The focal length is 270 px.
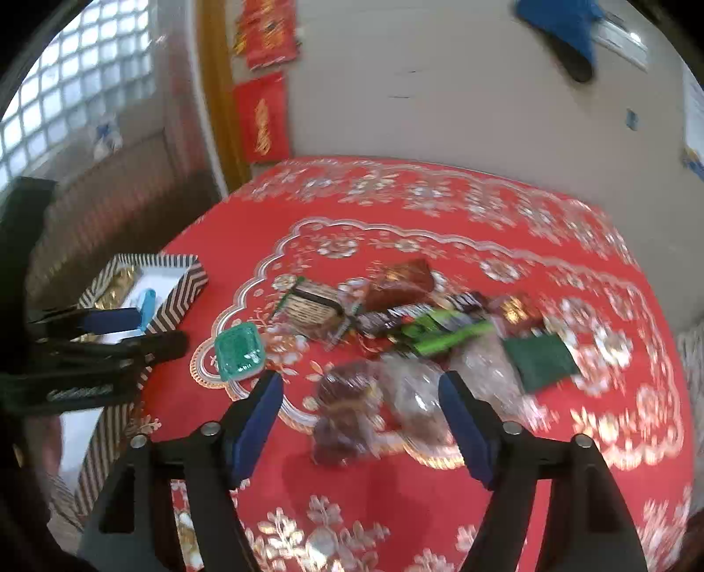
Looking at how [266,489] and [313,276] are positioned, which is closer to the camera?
[266,489]

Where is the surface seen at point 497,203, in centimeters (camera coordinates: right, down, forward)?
(24.4, -17.3, 40.9)

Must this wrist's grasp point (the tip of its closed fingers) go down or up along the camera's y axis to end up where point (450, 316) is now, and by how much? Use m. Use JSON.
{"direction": "up", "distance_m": 0.026}

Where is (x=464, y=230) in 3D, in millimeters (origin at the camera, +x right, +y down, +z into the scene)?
(147, -100, 349)

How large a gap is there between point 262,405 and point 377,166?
1.826 feet

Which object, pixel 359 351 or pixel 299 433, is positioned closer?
pixel 299 433

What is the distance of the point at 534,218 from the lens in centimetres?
37.8

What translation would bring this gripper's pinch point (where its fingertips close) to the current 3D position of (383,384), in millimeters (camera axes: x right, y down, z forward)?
(17, 24, 63)

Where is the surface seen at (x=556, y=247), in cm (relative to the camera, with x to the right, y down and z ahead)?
(29.8, -8.3, 32.2)

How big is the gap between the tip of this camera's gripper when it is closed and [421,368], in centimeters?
6.9

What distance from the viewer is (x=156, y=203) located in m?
0.495

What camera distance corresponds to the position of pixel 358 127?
545 millimetres

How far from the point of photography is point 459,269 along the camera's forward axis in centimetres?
29.4

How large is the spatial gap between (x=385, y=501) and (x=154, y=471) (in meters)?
0.145

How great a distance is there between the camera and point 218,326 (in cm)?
25.2

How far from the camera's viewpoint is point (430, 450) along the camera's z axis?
16.7 cm

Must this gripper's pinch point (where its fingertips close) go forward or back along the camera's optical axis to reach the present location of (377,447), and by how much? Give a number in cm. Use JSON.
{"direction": "forward", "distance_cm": 4.2}

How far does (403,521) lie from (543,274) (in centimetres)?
31.0

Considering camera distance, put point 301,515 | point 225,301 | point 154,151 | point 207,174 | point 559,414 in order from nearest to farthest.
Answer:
1. point 301,515
2. point 559,414
3. point 225,301
4. point 154,151
5. point 207,174

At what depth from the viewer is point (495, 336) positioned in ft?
0.623

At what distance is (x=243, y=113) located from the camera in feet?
1.874

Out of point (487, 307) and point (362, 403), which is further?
point (487, 307)

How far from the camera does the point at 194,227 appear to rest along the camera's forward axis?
408 millimetres

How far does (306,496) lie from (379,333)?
141 mm

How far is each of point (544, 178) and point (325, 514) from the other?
27.70 inches

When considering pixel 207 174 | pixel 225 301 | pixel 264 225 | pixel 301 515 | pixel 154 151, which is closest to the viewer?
pixel 301 515

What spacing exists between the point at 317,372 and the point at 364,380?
6.3cm
